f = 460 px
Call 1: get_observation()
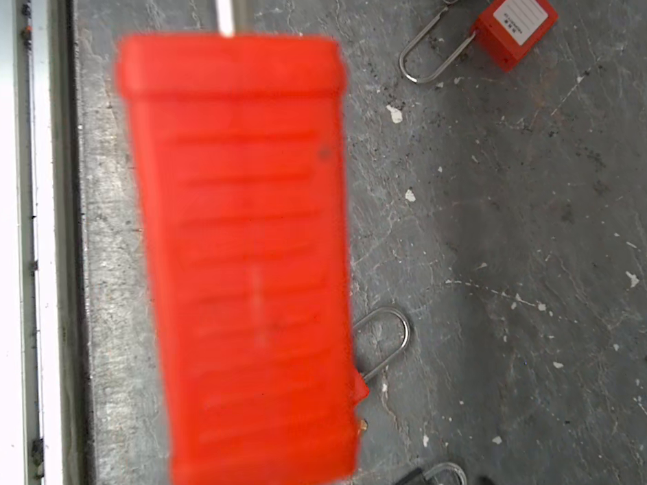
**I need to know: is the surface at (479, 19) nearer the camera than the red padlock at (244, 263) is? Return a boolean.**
False

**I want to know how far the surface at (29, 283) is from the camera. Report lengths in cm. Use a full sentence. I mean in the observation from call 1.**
The depth of the surface at (29, 283) is 28.2 cm.

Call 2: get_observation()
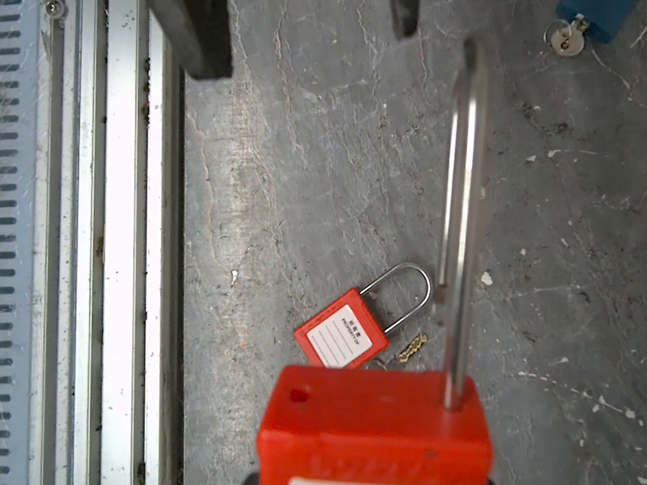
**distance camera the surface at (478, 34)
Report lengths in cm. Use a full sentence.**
The surface at (478, 34) sits 28.7 cm from the camera.

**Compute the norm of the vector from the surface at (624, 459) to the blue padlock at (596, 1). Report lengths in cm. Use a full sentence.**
The real-world distance between the surface at (624, 459) and the blue padlock at (596, 1) is approximately 26.0 cm.

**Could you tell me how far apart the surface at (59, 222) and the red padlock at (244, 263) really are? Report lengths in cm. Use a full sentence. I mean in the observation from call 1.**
Measured point to point, the surface at (59, 222) and the red padlock at (244, 263) are 27.6 cm apart.

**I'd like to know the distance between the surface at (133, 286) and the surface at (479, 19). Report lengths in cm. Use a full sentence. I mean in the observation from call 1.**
The surface at (133, 286) and the surface at (479, 19) sit about 26.6 cm from each other.

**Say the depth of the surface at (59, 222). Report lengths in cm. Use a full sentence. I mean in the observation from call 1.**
The surface at (59, 222) appears at a camera distance of 28.3 cm.

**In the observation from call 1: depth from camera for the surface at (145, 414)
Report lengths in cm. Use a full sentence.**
The surface at (145, 414) has a depth from the camera of 27.5 cm.

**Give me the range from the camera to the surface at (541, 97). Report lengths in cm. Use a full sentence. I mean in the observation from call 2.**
The estimated depth of the surface at (541, 97) from the camera is 27.9 cm.

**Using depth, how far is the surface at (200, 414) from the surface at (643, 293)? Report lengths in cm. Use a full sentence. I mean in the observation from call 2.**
The distance separating the surface at (200, 414) and the surface at (643, 293) is roughly 28.6 cm.

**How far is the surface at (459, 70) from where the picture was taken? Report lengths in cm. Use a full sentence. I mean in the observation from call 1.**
The surface at (459, 70) has a depth from the camera of 30.9 cm.

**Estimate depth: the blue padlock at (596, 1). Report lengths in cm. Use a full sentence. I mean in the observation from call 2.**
The blue padlock at (596, 1) sits 26.2 cm from the camera.

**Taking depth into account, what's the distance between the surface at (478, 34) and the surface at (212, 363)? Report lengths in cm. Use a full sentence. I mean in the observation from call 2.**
Taking depth into account, the surface at (478, 34) and the surface at (212, 363) are 26.1 cm apart.

